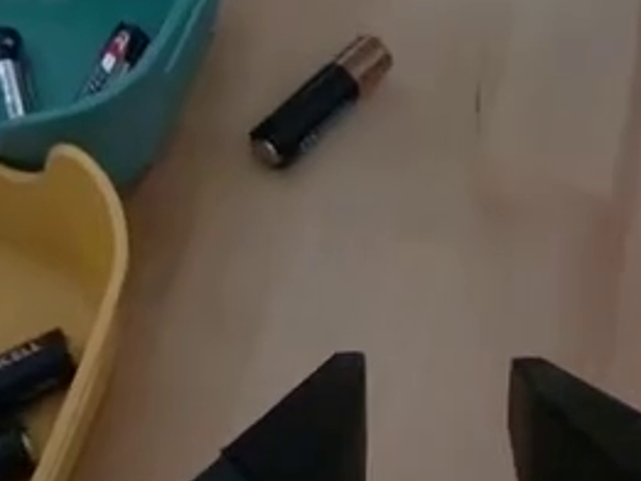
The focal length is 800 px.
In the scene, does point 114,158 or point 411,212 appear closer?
point 114,158

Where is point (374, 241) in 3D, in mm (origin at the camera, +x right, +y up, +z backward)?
(15, 0, -221)

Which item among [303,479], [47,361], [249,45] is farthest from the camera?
[249,45]

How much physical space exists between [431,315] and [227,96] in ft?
0.286

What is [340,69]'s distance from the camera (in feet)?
0.762

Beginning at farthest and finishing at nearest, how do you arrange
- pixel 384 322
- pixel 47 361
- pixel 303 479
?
pixel 384 322, pixel 47 361, pixel 303 479

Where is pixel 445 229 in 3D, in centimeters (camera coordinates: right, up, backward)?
(3.6, 0.3, -22.5)

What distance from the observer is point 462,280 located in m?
0.219

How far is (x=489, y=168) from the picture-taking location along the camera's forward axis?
23.4 centimetres

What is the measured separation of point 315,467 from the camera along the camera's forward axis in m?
0.071

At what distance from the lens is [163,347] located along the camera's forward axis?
20.3 centimetres

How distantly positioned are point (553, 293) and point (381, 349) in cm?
5.2

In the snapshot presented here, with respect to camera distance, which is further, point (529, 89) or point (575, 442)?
point (529, 89)

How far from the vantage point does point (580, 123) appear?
24.4 centimetres

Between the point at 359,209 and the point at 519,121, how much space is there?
0.060 meters

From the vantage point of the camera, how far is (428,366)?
20.8 cm

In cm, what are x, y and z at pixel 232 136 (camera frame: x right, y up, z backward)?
(-2.5, 3.0, -23.0)

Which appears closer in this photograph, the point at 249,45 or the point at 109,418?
the point at 109,418

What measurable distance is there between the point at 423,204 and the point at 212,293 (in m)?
0.065

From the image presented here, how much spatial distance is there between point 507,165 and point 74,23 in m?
0.135

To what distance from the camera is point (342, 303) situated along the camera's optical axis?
213mm

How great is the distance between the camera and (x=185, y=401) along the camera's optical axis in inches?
7.80

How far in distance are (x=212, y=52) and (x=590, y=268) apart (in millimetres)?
128
